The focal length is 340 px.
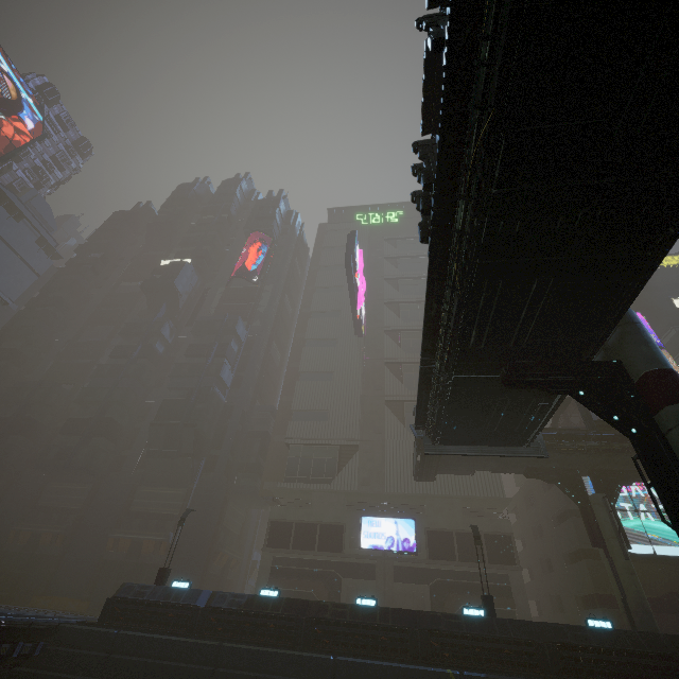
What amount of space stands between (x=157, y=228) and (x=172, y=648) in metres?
76.2

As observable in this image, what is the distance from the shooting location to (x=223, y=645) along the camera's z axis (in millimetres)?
17578

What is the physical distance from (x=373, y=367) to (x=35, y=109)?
71784mm

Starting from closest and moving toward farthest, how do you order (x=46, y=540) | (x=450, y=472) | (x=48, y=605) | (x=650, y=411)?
(x=650, y=411) < (x=450, y=472) < (x=48, y=605) < (x=46, y=540)

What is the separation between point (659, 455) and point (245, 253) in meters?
67.8

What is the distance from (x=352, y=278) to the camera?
4238cm

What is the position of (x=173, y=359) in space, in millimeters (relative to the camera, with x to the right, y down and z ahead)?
(-25615, 3028, 52375)

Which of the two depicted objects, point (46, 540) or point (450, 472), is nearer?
point (450, 472)

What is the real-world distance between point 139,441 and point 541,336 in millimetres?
47925

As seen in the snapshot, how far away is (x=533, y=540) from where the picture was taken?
119 ft

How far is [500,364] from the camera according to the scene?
11.4 meters

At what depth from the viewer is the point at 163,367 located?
51469mm

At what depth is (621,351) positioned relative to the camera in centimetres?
1067

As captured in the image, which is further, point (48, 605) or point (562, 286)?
point (48, 605)

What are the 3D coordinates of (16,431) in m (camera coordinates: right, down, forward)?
(-41.01, 11.65, 43.09)

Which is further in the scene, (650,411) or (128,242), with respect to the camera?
(128,242)

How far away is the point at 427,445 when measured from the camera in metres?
16.7

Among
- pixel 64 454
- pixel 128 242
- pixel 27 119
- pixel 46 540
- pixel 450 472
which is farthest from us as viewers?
pixel 128 242

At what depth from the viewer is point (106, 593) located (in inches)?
1293

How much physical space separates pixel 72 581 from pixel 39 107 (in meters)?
73.1

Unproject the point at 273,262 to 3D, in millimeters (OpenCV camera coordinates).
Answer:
(-12866, -14925, 65875)

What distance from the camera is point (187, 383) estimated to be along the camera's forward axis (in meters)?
44.4

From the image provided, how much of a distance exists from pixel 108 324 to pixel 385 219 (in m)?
56.0
